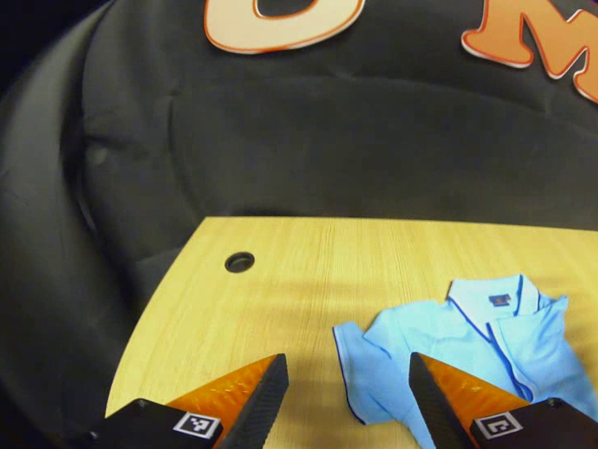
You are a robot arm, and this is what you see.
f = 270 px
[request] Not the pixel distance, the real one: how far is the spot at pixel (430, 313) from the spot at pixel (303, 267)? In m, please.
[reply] I'd say 0.228 m.
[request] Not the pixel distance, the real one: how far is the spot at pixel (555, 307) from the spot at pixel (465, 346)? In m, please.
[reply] I'd say 0.196 m.
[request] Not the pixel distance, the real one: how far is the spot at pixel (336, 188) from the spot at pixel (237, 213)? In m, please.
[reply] I'd say 0.236 m.
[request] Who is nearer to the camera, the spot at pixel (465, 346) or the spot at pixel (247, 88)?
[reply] It's the spot at pixel (465, 346).
